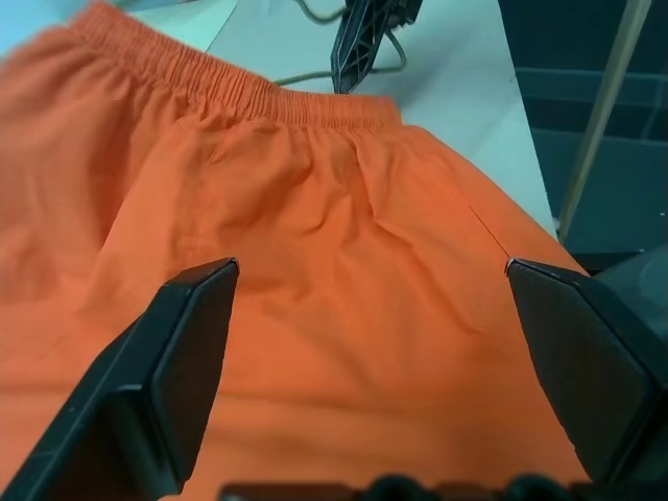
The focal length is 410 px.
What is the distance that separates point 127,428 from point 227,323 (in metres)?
0.035

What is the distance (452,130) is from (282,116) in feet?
0.473

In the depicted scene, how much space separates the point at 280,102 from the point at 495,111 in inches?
7.30

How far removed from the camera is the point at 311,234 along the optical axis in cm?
25.3

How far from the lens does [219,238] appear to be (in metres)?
0.224

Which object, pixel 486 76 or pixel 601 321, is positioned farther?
pixel 486 76

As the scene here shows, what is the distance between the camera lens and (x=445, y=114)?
1.168 ft

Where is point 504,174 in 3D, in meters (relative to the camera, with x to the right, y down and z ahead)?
(0.126, -0.054, 0.296)

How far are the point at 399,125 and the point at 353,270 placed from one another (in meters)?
0.133

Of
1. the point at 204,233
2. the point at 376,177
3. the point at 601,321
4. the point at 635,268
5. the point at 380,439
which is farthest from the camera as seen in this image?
the point at 635,268

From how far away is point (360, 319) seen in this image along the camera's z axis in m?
0.225

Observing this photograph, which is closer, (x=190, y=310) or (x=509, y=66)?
(x=190, y=310)

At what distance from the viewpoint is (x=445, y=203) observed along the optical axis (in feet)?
0.844

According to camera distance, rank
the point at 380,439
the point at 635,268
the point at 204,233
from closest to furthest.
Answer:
the point at 380,439, the point at 204,233, the point at 635,268

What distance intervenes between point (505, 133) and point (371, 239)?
0.161 meters

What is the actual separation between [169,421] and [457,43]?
0.469 m

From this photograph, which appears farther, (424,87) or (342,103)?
(424,87)

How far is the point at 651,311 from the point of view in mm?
348

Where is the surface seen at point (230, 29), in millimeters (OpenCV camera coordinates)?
(-141, -310, 577)

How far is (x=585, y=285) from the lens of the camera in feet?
0.255

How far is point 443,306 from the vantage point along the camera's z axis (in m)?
0.222

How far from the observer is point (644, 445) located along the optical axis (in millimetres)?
62

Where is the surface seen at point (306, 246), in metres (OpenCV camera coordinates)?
(-0.015, -0.002, 0.249)
